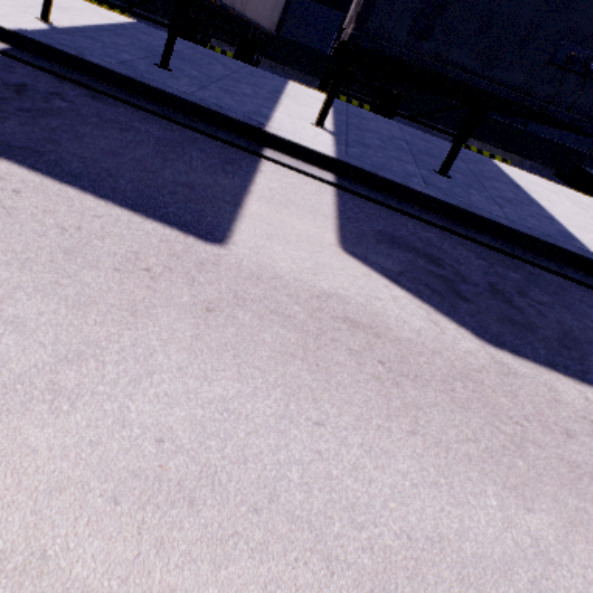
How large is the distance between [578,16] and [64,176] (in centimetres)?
472

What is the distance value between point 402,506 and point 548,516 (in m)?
0.98

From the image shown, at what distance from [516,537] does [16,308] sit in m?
2.96

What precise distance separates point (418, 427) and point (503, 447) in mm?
617

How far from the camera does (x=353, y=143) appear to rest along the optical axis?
8.10 m

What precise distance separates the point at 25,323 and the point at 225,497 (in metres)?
1.41

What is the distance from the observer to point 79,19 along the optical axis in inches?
340

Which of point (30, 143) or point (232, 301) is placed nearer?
point (232, 301)

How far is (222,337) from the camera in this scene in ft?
10.6

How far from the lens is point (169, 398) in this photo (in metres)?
2.66

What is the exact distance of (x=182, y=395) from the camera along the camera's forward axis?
271cm

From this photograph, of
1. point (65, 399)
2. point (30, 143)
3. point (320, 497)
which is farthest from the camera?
point (30, 143)

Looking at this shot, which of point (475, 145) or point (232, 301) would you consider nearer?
point (232, 301)

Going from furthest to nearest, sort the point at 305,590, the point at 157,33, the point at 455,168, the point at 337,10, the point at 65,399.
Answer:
the point at 337,10
the point at 157,33
the point at 455,168
the point at 65,399
the point at 305,590

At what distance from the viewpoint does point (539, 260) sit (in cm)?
715

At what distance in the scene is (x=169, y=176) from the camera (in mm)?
4950

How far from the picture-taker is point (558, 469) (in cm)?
360

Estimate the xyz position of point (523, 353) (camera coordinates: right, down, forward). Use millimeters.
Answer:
(1954, 456, 4797)

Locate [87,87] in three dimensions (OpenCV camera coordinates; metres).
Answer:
(-2.88, -2.88, 6.23)

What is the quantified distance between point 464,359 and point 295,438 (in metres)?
1.99

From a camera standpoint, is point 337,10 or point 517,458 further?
point 337,10

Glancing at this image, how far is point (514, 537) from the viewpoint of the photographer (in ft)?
9.67

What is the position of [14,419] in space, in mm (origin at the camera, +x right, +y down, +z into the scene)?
(-1278, 553, 2170)
